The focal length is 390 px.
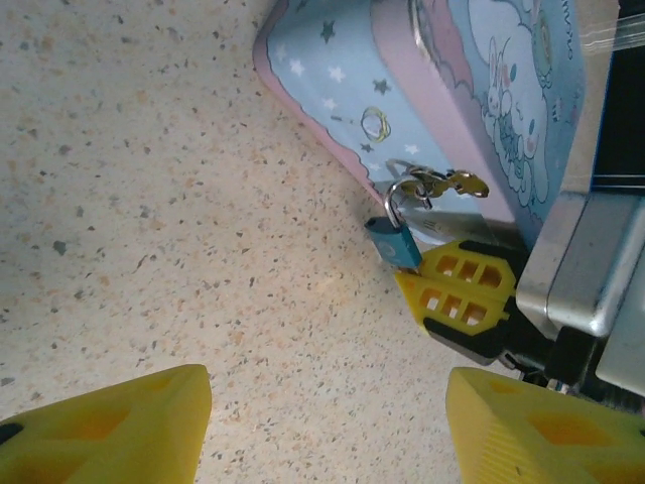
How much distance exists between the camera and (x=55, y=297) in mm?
117

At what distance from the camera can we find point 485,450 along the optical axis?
0.239 feet

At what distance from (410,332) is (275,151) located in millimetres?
165

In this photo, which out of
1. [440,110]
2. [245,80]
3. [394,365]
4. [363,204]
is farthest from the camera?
[394,365]

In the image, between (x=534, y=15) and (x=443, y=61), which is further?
(x=534, y=15)

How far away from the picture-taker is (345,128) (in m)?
0.165

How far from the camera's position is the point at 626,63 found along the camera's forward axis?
0.693m

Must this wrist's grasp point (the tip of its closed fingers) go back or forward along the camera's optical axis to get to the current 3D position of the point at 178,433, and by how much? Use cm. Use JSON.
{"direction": "back", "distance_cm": 1.7}

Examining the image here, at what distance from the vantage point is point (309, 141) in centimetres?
18.4

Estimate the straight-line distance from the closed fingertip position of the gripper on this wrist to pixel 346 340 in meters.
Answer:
0.130

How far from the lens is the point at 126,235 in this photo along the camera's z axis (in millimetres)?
129

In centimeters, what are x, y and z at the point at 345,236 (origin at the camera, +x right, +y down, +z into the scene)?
(1.2, -0.3, 21.0)

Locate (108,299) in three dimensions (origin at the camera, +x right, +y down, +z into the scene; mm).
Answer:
(-70, 19, 128)

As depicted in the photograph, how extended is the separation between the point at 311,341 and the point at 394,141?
0.347 ft

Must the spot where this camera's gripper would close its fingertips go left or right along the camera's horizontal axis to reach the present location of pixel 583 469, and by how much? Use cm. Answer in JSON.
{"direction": "right", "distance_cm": 3.6}

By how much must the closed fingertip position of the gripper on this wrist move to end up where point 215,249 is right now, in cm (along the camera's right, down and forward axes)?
(-4.3, -3.1, 6.1)

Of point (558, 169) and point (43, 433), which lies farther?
point (558, 169)

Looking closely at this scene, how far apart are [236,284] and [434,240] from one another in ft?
0.411

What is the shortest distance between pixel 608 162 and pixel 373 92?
73.8 cm

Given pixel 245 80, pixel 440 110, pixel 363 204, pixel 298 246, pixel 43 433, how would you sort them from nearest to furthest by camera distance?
1. pixel 43 433
2. pixel 440 110
3. pixel 245 80
4. pixel 298 246
5. pixel 363 204

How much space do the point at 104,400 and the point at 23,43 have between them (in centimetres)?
9.8

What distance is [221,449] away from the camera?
0.547 feet

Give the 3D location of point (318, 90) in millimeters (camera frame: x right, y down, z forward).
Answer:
(-1, -58, 150)

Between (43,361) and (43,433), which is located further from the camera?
(43,361)

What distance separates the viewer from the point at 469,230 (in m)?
0.202

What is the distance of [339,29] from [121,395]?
0.392 ft

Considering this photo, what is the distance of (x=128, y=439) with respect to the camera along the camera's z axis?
0.196 ft
